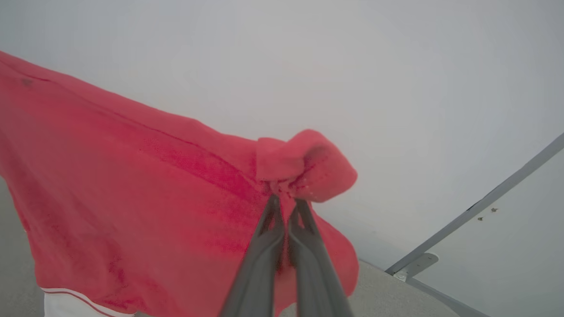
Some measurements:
the spot at pixel (x=403, y=149) depth (from camera): 46 centimetres
3D dist the spot at pixel (x=468, y=201) to the spot at pixel (x=305, y=36): 47 centimetres
depth of the spot at pixel (x=305, y=36): 39 centimetres
the spot at pixel (x=520, y=40) or the spot at pixel (x=468, y=201) nearer camera: the spot at pixel (x=520, y=40)
dist the spot at pixel (x=350, y=52) to the spot at pixel (x=429, y=58): 12 centimetres
